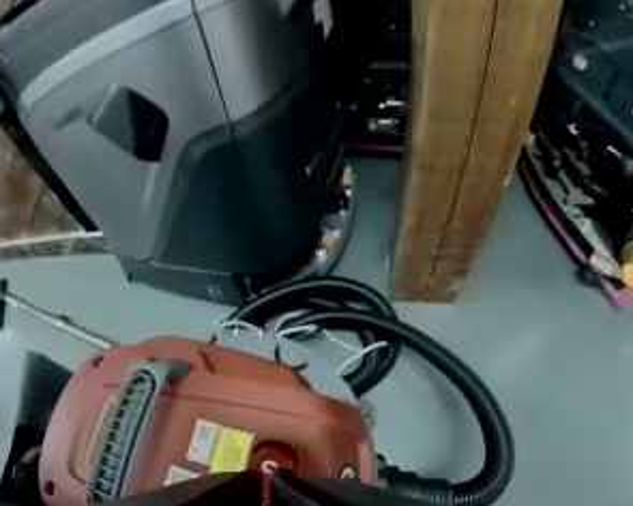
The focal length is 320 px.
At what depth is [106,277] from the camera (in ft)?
2.875

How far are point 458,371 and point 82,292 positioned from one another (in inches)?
40.68

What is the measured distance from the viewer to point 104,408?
0.690 feet

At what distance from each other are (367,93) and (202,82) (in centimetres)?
74.1

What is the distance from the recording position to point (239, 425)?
0.218 meters

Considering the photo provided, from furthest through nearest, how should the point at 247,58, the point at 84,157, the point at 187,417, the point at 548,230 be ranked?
the point at 548,230 → the point at 84,157 → the point at 247,58 → the point at 187,417

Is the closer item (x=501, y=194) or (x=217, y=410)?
(x=217, y=410)

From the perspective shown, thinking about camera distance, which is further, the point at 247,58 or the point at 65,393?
the point at 247,58

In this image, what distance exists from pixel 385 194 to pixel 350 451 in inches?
33.56

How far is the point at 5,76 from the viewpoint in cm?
36.8

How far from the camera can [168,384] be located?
0.747ft

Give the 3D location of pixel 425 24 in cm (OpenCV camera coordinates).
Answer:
(13.9, -28.2, 36.8)

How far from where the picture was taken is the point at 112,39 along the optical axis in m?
0.334

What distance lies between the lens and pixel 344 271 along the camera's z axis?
33.69 inches

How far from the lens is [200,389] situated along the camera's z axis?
23.2cm

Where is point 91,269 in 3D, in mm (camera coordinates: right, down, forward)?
(-723, 31, 900)

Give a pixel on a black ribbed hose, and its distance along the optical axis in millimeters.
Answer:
(468, 380), 488 millimeters

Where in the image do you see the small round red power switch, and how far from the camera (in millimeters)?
(271, 457), 205 millimeters

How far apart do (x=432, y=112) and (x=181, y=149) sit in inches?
13.92
